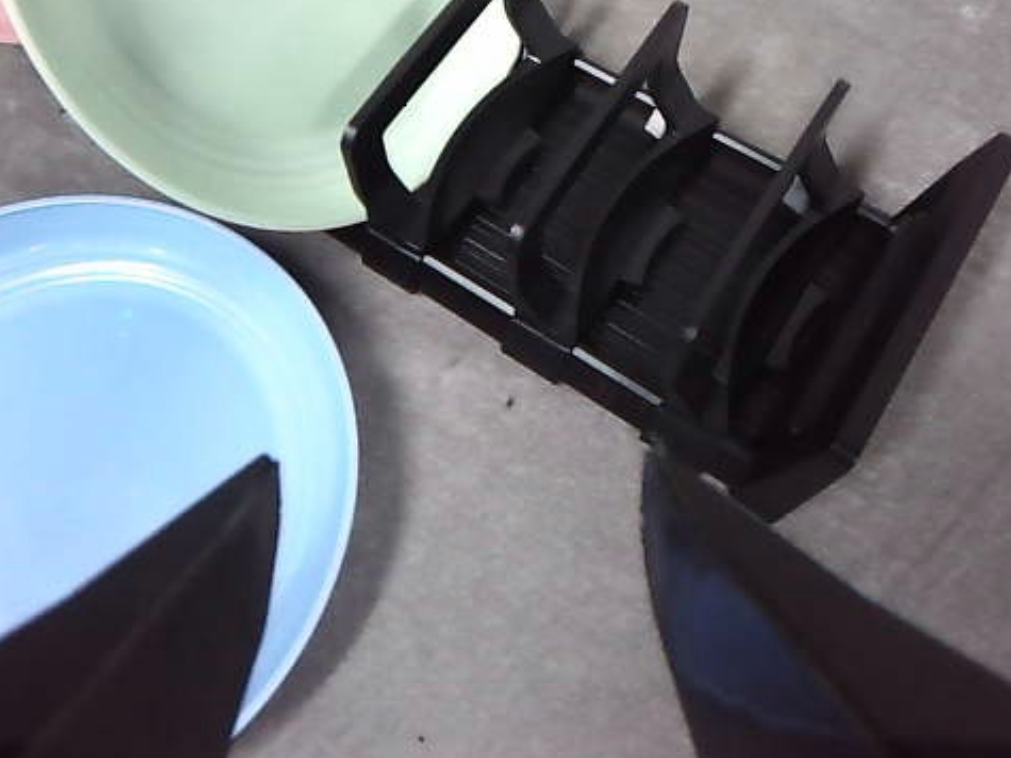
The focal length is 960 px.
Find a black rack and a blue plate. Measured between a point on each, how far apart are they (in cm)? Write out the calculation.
Black rack: pixel (663, 273), depth ≈ 34.6 cm
Blue plate: pixel (52, 373), depth ≈ 33.3 cm
Offset across the image ≈ 21.7 cm
Depth offset = 34.6 − 33.3 = 1.3 cm
Total distance = √(offset across the image² + depth offset²) = √(21.7² + 1.3²) = 21.7 cm
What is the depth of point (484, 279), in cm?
33.8
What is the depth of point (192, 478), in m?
0.320
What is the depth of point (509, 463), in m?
0.325
